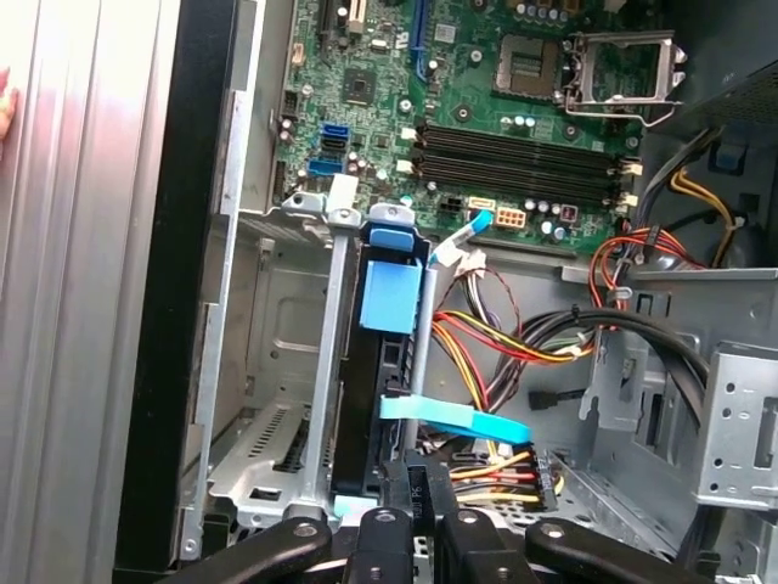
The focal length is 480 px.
The width of the processor chip near (525, 73) is 1.5 in.
